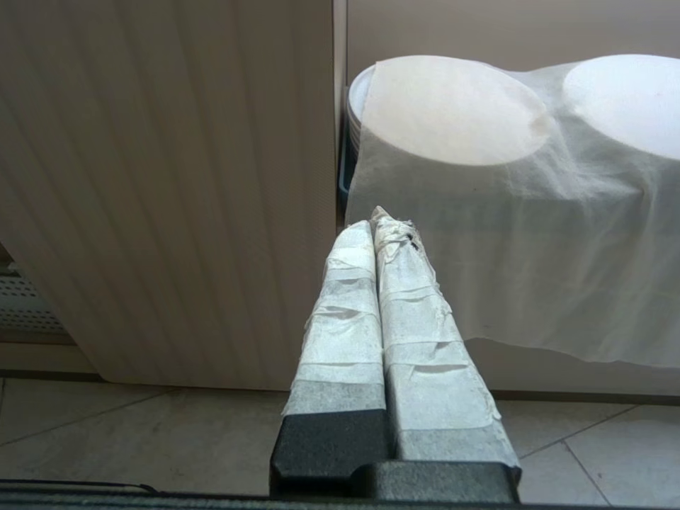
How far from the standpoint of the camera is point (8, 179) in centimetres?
45.5

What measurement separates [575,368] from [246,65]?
2.075 feet

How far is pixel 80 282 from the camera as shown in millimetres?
569

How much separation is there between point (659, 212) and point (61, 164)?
0.615 meters

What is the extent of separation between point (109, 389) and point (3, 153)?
502mm

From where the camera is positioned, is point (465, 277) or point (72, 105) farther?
point (465, 277)

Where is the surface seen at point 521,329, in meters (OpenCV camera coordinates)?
(0.238, 0.098, 0.595)

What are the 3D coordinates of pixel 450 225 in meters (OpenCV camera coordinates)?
(0.116, -0.031, 0.485)

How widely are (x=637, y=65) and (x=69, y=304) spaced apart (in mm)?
823

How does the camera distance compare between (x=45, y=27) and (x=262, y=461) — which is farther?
(x=262, y=461)

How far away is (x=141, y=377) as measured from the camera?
0.738 metres

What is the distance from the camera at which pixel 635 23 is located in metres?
0.644

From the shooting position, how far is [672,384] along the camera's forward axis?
2.348 feet

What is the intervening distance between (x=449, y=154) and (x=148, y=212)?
12.68 inches

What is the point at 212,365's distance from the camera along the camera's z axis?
0.697 meters

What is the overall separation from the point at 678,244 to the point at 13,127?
2.265 feet

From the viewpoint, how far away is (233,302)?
58.1cm

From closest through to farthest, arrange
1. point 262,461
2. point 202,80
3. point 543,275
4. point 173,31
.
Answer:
point 173,31, point 202,80, point 543,275, point 262,461

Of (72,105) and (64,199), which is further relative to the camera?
(64,199)

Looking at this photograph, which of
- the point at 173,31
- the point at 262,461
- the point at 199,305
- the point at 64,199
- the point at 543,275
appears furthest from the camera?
the point at 262,461

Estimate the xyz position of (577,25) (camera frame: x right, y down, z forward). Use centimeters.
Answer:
(34.4, -33.3, 65.2)

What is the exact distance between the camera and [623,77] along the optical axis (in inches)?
22.38

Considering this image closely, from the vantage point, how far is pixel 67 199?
1.543 feet
